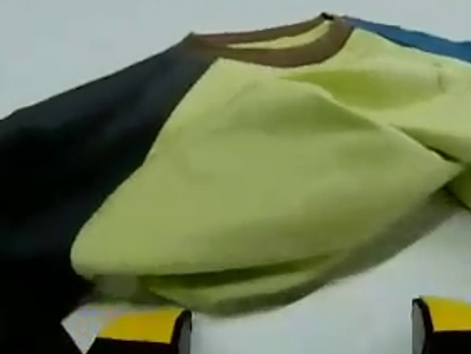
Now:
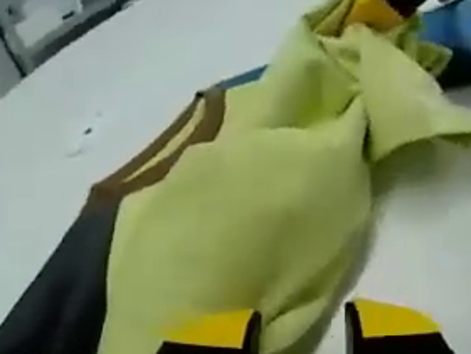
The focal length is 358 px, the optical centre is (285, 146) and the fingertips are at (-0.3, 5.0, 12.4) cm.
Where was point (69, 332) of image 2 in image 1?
[119, 138]
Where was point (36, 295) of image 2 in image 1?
[99, 91]
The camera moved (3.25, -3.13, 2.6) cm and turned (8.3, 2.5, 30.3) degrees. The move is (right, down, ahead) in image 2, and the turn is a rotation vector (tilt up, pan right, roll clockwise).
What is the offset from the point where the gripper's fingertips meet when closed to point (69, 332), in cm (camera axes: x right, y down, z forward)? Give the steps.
Match in image 1: (119, 138)
Lens distortion: too large to triangulate
Depth: about 14.3 cm
Right of the camera: about -11.3 cm
Down from the camera: about 9.7 cm
Offset = (right, down, depth) - fingertips = (-11.3, 9.7, 14.3) - (-0.3, 5.0, 12.4) = (-11.0, 4.7, 1.9) cm
Is that point where the fingertips would close? no
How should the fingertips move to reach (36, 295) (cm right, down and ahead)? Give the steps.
Match in image 1: (99, 91)
Lens distortion: too large to triangulate
Depth: about 16.8 cm
Right of the camera: about -15.5 cm
Down from the camera: about 9.3 cm
Offset = (right, down, depth) - fingertips = (-15.5, 9.3, 16.8) - (-0.3, 5.0, 12.4) = (-15.2, 4.3, 4.4) cm
Is that point where the fingertips would close? no
